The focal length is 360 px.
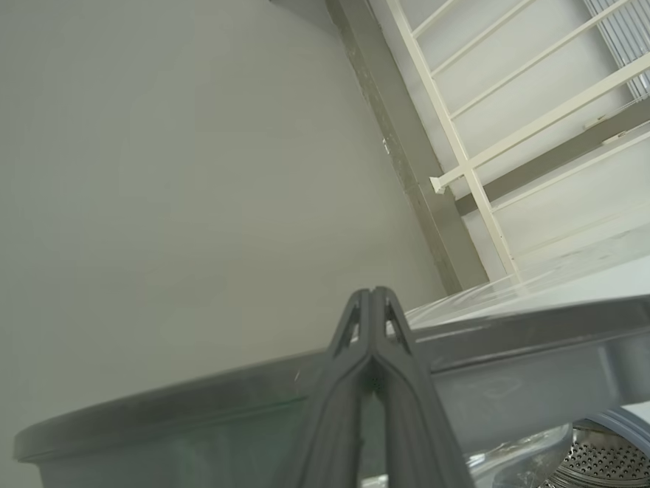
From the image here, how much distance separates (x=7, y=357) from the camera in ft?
1.659

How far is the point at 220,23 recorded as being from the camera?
3.255 ft

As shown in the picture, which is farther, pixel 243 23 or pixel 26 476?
pixel 243 23

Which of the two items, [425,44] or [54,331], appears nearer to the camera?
[54,331]

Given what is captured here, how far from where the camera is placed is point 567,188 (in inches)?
42.62

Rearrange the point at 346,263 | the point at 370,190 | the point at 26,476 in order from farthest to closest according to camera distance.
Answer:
1. the point at 370,190
2. the point at 346,263
3. the point at 26,476

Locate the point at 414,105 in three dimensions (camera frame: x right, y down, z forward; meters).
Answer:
(0.346, -0.541, 1.363)

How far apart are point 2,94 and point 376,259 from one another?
0.823 meters

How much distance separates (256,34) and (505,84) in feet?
2.698

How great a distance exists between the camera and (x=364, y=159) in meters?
1.193

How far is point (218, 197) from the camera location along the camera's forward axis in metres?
0.794

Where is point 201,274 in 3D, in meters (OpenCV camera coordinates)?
(-0.224, 0.056, 0.708)

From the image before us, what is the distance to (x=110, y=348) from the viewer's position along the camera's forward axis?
581mm

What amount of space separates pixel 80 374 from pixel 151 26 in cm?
73.0

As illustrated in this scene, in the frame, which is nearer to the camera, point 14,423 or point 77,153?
point 14,423

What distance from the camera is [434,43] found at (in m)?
1.266

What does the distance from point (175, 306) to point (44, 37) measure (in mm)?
529

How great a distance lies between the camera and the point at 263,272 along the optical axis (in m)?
0.793

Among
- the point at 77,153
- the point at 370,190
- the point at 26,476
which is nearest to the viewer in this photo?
the point at 26,476

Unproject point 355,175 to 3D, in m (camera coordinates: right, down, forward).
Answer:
(0.094, -0.214, 1.125)

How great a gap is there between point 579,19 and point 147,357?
4.619 feet

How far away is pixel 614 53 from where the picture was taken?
921 mm

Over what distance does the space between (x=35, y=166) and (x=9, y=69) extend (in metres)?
0.172
